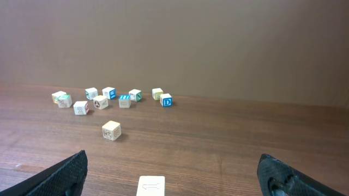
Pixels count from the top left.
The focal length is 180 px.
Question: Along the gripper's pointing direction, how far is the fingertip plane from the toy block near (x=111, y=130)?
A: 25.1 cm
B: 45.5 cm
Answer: A

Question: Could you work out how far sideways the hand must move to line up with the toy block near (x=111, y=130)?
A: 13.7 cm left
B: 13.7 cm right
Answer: A

